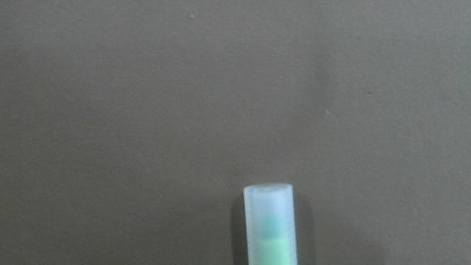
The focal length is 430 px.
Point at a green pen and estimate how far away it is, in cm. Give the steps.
Location: (268, 201)
Edges: (247, 252), (295, 249)
Span in the image = sqrt((295 - 247)**2 + (252 - 249)**2) = 48 px
Real span ~ 1.6 cm
Distance from the camera = focal length * real span / span in the image = 430 * 1.6 / 48 = 14.3 cm
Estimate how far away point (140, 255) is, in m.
0.146
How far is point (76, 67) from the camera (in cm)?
14.8
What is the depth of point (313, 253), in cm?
14.6
